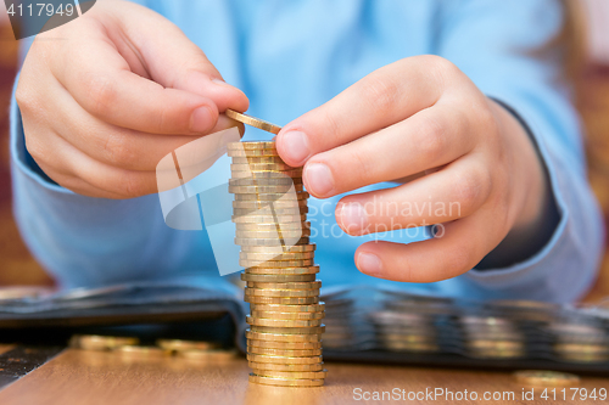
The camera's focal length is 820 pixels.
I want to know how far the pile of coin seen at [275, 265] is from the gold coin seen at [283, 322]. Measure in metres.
It comes to 0.017 m.

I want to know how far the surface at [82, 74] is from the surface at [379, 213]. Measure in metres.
It comes to 0.091 m.

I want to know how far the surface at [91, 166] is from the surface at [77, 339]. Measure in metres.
It comes to 0.075 m.

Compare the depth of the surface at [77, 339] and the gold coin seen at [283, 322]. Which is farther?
It would be the surface at [77, 339].

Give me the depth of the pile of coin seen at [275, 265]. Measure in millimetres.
It's 239 mm away.

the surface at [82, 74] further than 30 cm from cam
no

